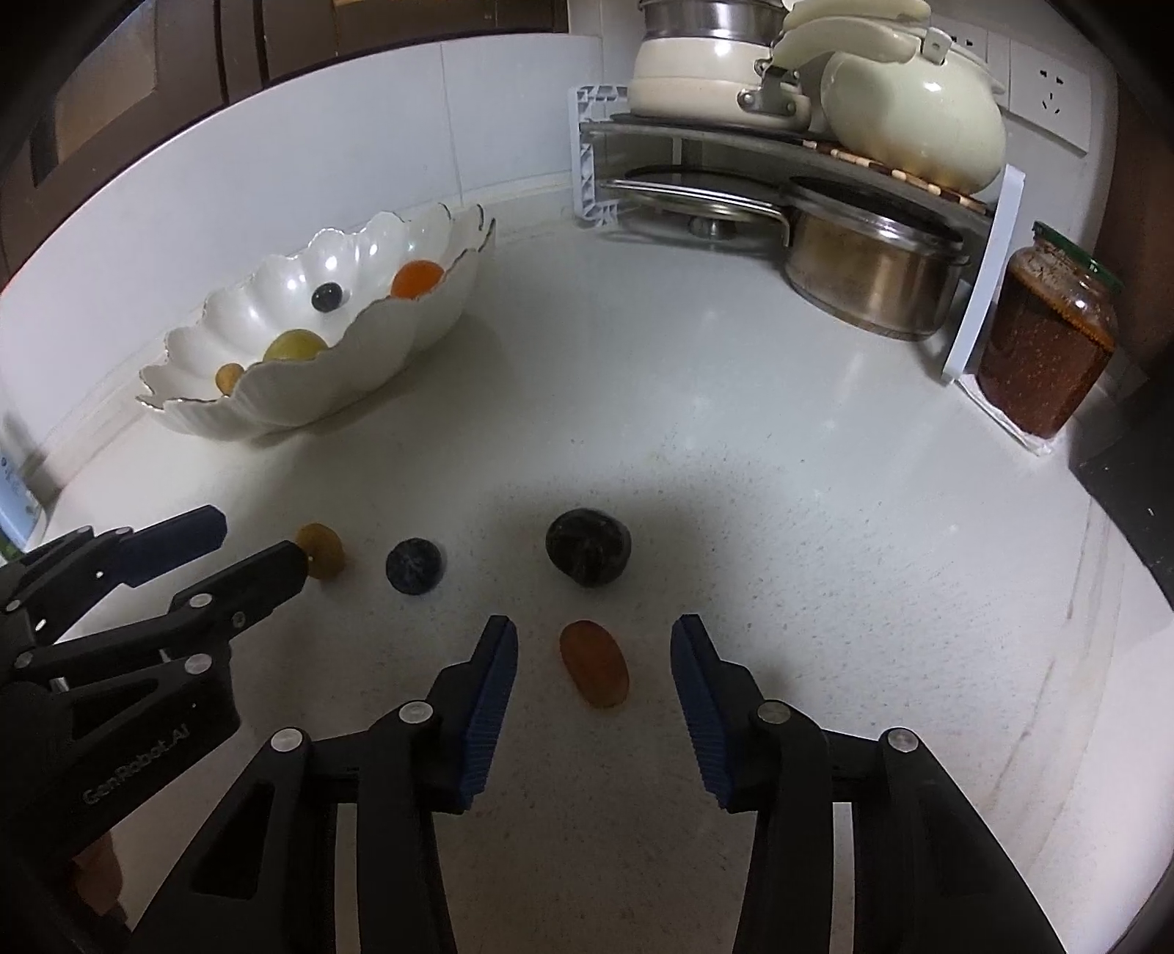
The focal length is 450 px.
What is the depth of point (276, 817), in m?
0.042
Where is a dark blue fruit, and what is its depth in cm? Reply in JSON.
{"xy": [414, 566], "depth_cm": 15.7}
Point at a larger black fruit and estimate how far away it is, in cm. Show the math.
Position in the image: (588, 547)
Opposite edges: (552, 522), (624, 569)
Size in the image = √((624 − 552)² + (569 − 522)²) = 86 px
Actual size ≈ 3.0 cm
Distance from the camera = focal length × actual size ÷ size in the image = 450 × 3.0 ÷ 86 = 15.7 cm
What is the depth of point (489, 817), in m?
0.113
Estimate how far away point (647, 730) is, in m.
0.130
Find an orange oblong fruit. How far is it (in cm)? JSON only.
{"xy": [593, 665], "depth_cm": 13.4}
